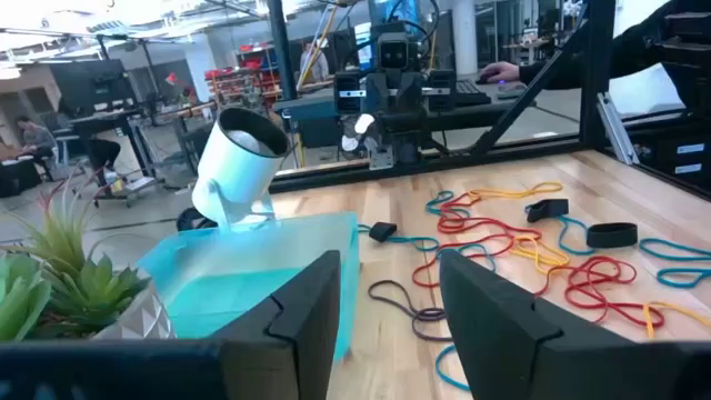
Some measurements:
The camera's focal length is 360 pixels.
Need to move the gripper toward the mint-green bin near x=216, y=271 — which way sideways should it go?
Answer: Left
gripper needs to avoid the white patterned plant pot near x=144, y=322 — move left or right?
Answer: Right
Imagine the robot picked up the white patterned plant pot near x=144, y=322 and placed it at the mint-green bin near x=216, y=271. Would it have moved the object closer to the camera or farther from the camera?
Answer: Farther
